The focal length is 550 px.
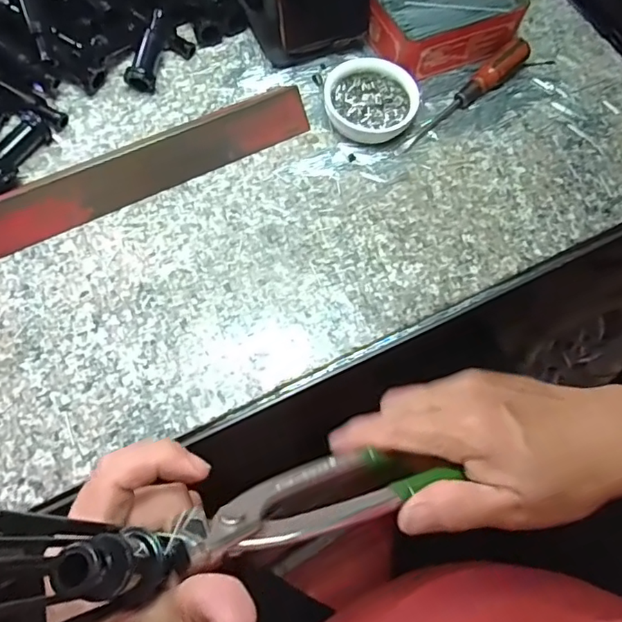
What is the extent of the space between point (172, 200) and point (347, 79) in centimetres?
17.4

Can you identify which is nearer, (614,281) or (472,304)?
(472,304)

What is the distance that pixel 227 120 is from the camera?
0.40 meters

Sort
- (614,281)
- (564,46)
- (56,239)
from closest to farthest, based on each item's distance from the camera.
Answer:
(56,239) → (564,46) → (614,281)

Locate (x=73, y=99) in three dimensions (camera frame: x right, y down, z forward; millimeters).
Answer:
(-192, -172, 424)

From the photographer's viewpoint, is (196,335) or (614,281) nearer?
(196,335)

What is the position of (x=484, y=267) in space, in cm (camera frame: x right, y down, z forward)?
(12.4, -3.3, 39.1)

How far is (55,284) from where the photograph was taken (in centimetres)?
36.8

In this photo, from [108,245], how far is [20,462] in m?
0.14

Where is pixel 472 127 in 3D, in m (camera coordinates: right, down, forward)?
(0.133, -0.152, 0.435)

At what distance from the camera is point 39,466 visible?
331mm

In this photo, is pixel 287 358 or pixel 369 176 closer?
pixel 287 358

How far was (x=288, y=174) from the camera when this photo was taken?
0.41m

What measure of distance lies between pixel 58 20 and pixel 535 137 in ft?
1.31

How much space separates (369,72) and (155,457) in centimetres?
33.8

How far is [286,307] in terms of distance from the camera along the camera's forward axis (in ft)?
1.22

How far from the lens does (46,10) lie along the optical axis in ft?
1.33

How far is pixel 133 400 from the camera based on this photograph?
346mm

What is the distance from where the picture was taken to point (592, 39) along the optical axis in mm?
481

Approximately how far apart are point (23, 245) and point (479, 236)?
324mm

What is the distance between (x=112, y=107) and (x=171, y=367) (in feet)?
0.73

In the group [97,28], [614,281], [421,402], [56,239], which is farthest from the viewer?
[614,281]

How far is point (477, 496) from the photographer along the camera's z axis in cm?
27.2
